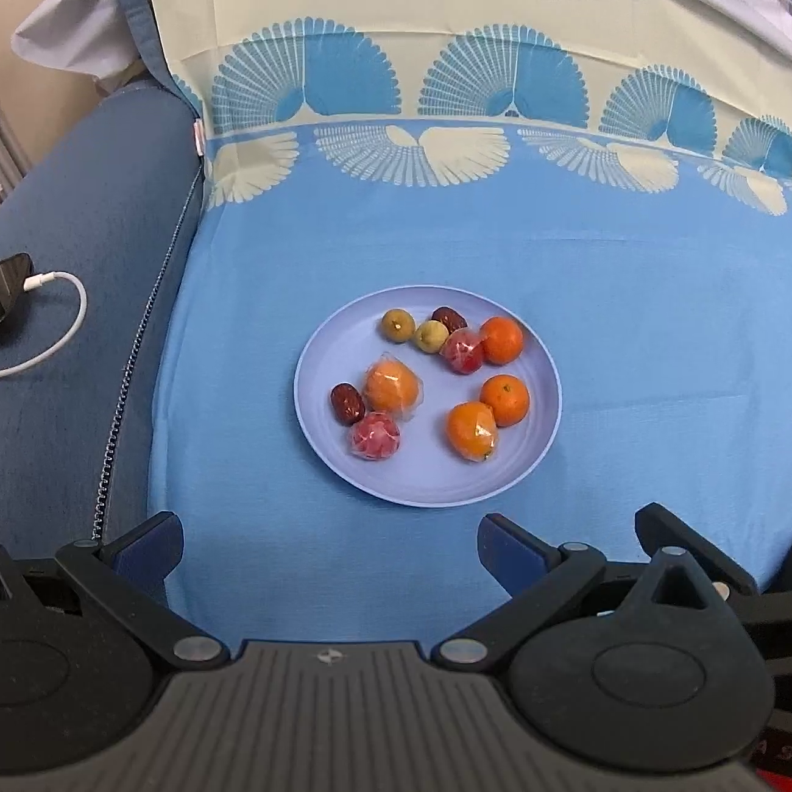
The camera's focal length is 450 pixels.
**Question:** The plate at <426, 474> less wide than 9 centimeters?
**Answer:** No.

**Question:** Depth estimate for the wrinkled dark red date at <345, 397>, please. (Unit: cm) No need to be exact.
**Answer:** 34 centimeters.

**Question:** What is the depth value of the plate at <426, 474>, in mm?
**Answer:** 314 millimeters.

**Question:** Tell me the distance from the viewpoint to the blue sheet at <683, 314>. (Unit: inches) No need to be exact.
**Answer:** 14 inches.

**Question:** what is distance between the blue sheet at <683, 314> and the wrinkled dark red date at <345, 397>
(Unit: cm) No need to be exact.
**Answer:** 37 centimeters.

